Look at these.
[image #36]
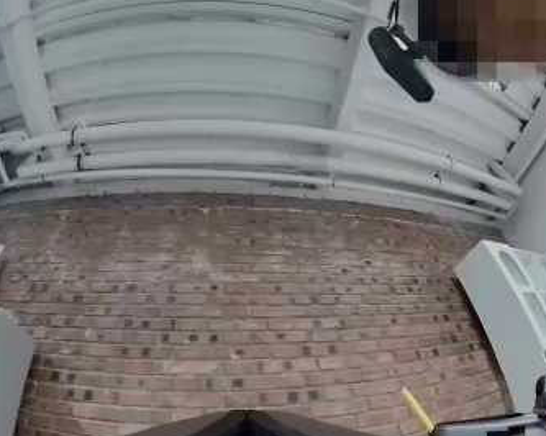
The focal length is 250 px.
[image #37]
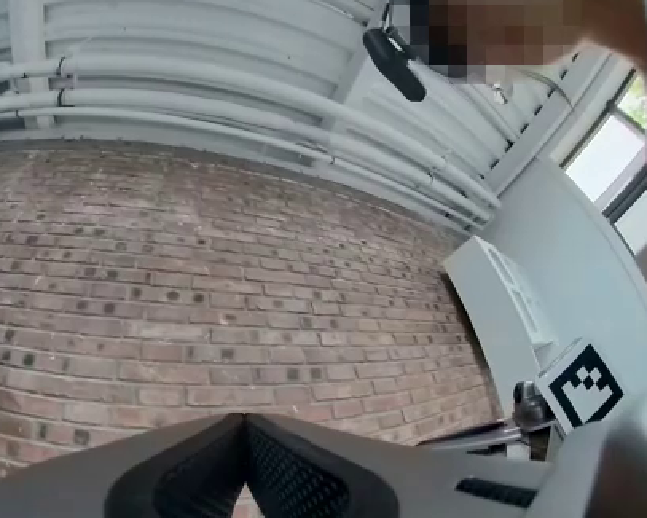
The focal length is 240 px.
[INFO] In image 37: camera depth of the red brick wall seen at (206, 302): 0.66 m
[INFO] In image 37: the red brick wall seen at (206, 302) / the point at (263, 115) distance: 1.03 m
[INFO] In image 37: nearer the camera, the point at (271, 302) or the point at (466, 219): the point at (271, 302)
